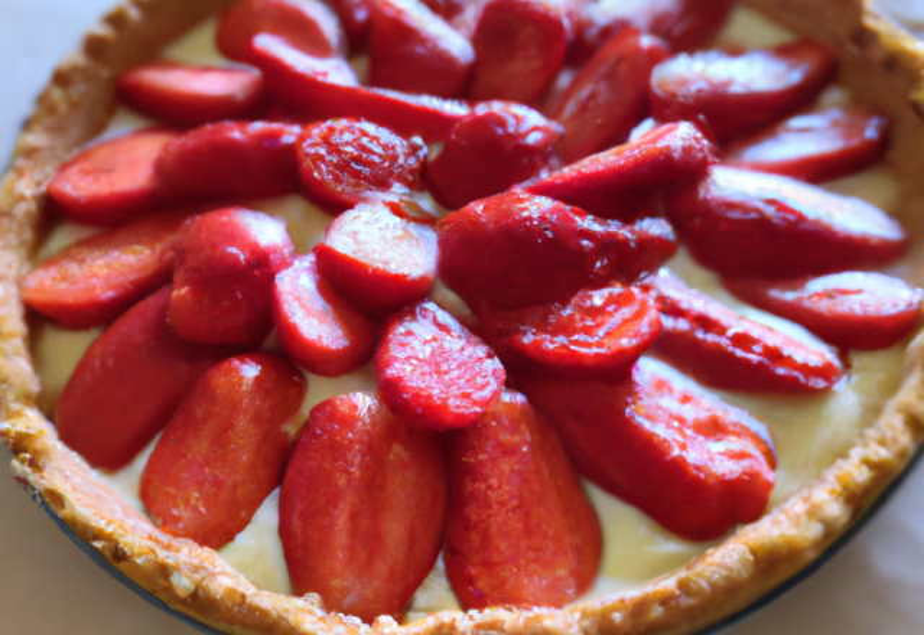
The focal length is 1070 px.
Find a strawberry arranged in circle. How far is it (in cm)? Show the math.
Location: (363, 508)
Endpoints: (363, 396), (363, 618)
Size in pixels = 618 - 396 = 222 px
Physical size: about 3.9 cm
Depth = focal length * physical size / size in pixels = 1070 * 3.9 / 222 = 18.8 cm
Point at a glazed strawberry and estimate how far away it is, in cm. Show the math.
Location: (663, 448)
Endpoints: (519, 378), (767, 497)
Size in pixels = sqrt((767 - 519)^2 + (497 - 378)^2) = 275 px
Physical size: about 5.0 cm
Depth = focal length * physical size / size in pixels = 1070 * 5.0 / 275 = 19.5 cm
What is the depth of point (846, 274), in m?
0.21
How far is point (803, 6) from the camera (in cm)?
24.5
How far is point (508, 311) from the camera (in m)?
0.20
